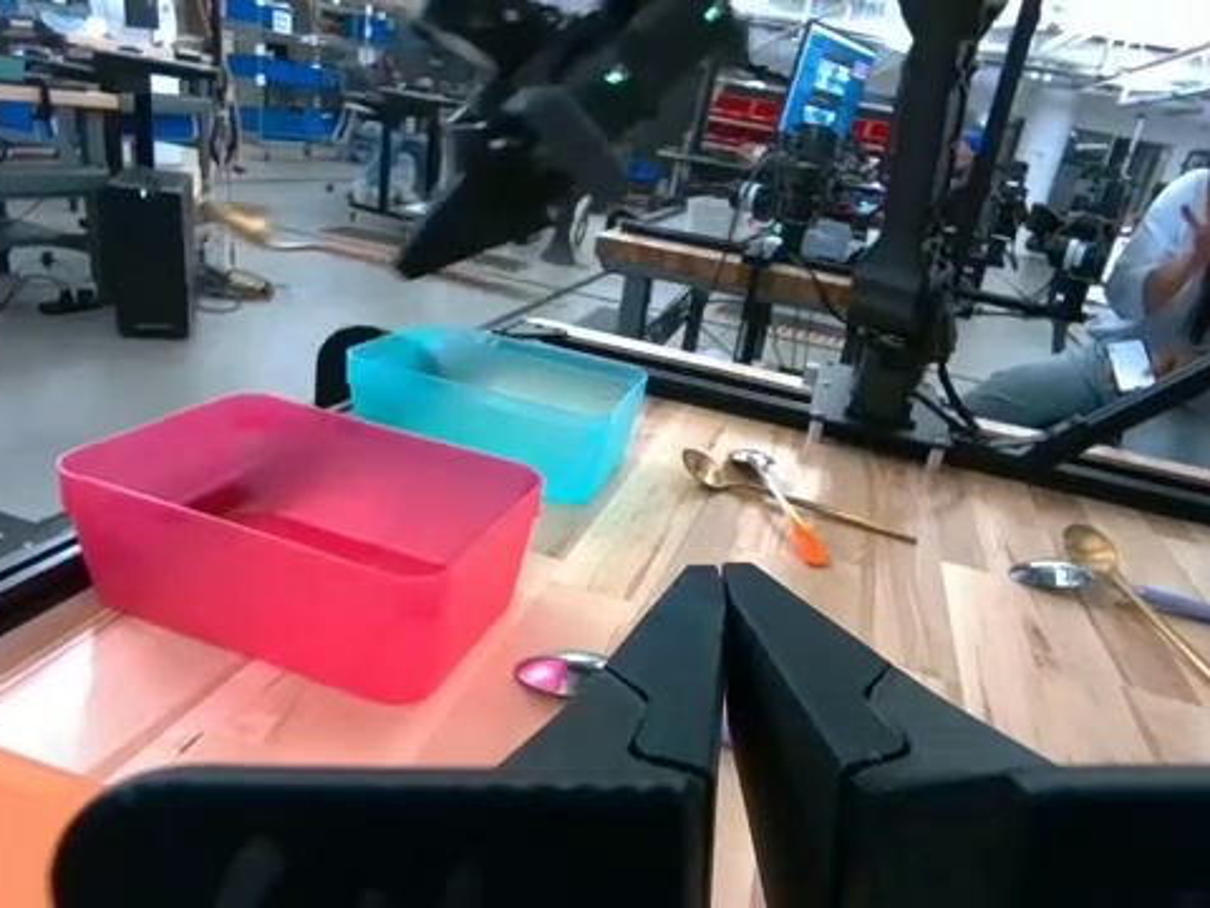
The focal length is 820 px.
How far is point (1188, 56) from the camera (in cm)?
306.9
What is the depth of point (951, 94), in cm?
60.4
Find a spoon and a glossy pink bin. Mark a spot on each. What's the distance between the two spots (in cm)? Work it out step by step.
Spoon: pixel (1092, 553), depth ~ 57.2 cm
Glossy pink bin: pixel (371, 588), depth ~ 31.4 cm
Offset in the image plane ~ 41.7 cm
Depth offset = 57.2 - 31.4 = 25.8 cm
Distance = sqrt(offset in the image plane**2 + depth offset**2) = sqrt(41.7**2 + 25.8**2) = 49.0 cm
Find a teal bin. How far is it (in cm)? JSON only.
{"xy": [472, 392], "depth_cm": 52.6}
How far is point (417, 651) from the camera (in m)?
0.33
